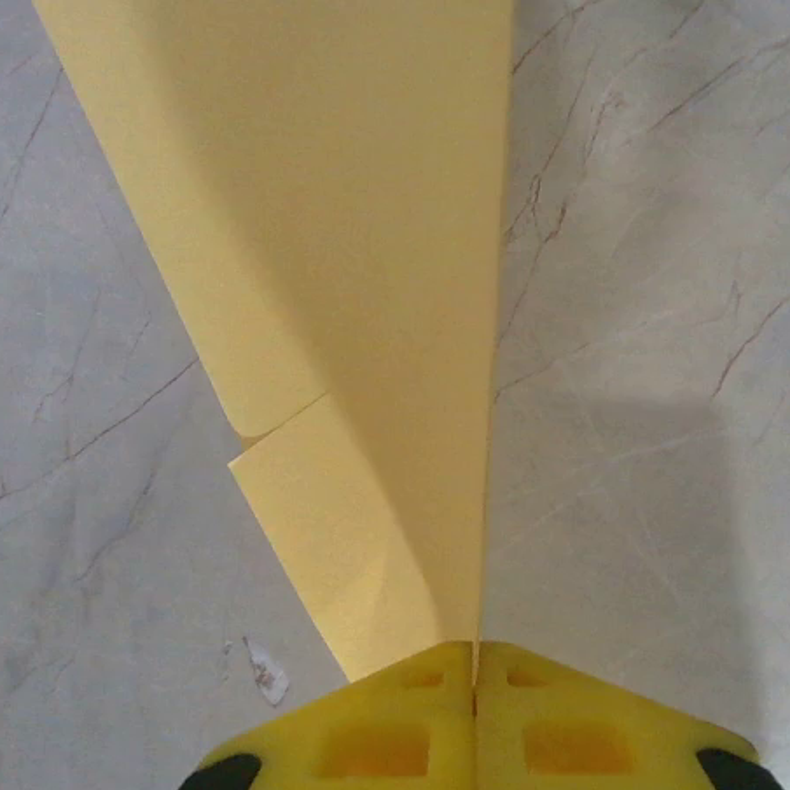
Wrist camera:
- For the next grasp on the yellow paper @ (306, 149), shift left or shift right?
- Left.
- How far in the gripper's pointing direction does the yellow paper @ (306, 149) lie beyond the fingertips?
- About 5.2 centimetres.
